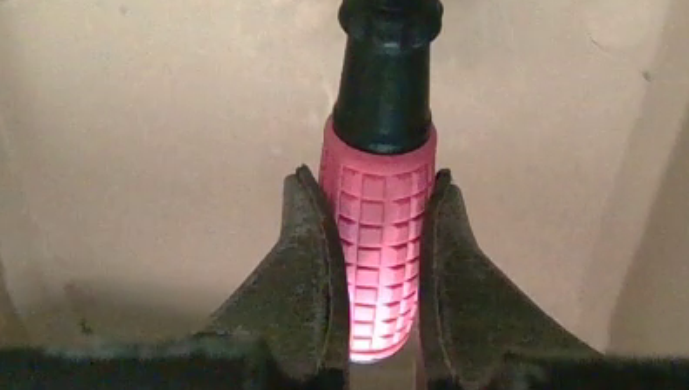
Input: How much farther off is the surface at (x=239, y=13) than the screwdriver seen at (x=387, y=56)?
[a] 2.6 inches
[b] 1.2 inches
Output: a
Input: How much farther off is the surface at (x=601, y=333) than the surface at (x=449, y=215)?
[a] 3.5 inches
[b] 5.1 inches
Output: b
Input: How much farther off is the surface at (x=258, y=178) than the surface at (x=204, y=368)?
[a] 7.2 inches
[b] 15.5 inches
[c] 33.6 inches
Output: a
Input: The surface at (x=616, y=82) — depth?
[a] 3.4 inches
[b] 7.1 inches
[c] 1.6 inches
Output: b
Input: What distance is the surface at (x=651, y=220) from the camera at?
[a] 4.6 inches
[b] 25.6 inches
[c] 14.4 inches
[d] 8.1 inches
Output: d
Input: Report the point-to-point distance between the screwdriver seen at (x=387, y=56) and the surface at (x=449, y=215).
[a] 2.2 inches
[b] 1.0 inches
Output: b
